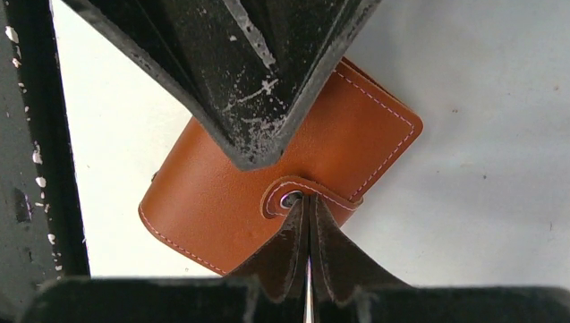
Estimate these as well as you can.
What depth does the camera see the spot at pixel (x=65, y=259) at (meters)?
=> 0.210 meters.
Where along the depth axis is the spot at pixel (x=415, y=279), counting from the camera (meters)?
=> 0.198 meters.
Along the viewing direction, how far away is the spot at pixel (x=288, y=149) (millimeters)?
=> 140 millimeters.
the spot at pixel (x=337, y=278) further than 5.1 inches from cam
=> Nope.
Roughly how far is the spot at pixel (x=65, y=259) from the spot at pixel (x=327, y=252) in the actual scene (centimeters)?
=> 17.5 centimeters.
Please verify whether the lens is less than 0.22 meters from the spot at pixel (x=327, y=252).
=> Yep.
